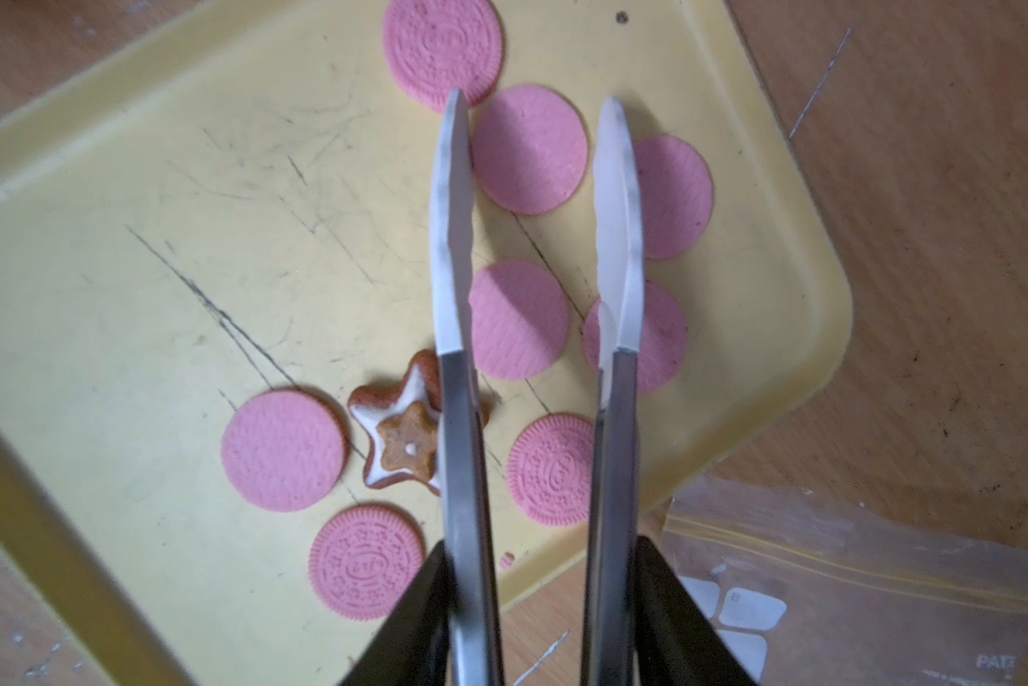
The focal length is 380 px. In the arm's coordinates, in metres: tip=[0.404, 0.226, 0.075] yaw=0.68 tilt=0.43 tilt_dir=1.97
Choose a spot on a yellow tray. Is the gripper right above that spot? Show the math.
Yellow tray: at (156, 237)
Going straight down, the gripper lands at: (516, 467)
Error right in the image ≈ -0.128 m
Error up in the image ≈ 0.080 m
Image right, in the arm's axes = (cos(yaw), sin(yaw)) = (cos(0.68), sin(0.68)) = (0.778, 0.629)
Image up, in the arm's axes = (-sin(yaw), cos(yaw)) = (-0.629, 0.778)
Move = error right × image right + error up × image up = -0.128 × (0.778, 0.629) + 0.080 × (-0.629, 0.778) = (-0.150, -0.018) m
Goal = tip + move = (0.404, 0.226) + (-0.150, -0.018) = (0.254, 0.208) m
Distance to move = √((-0.150)² + (-0.018)²) = 0.151 m
Lined up (within 0.02 m)? 0.151 ≥ 0.02, so no
